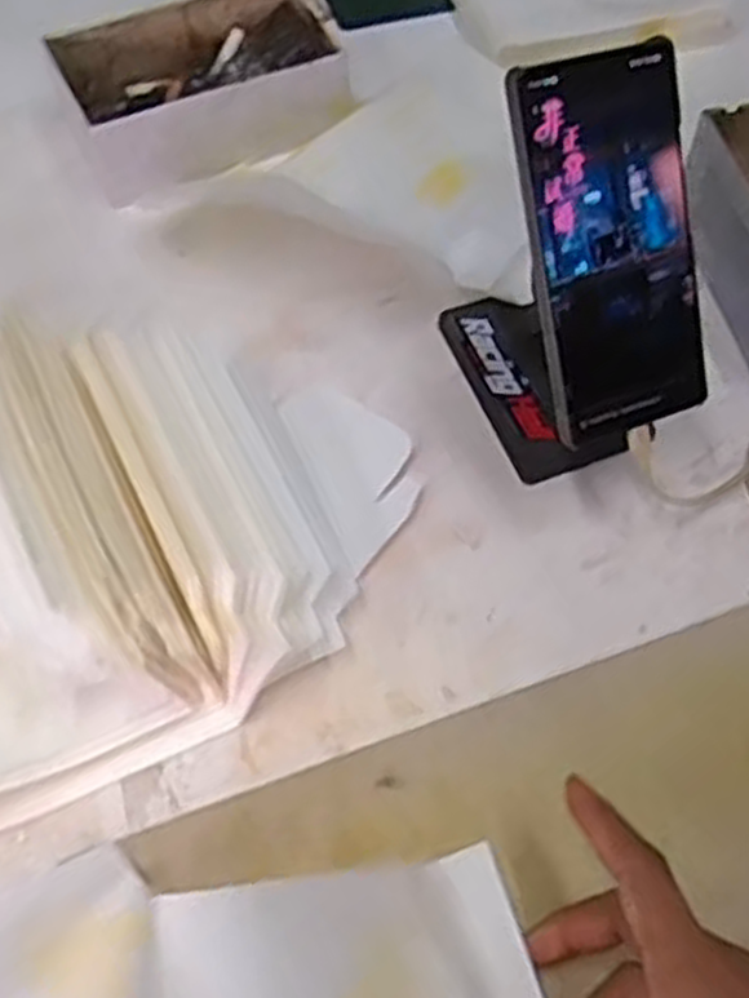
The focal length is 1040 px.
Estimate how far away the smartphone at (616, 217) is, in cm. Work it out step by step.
Opposite edges: (584, 56), (638, 427)
Physical size across the view ≈ 16.0 cm
Size in the image = sqrt((638 - 584)^2 + (427 - 56)^2) = 375 px
Depth = focal length * physical size / size in the image = 1040 * 16.0 / 375 = 44.4 cm
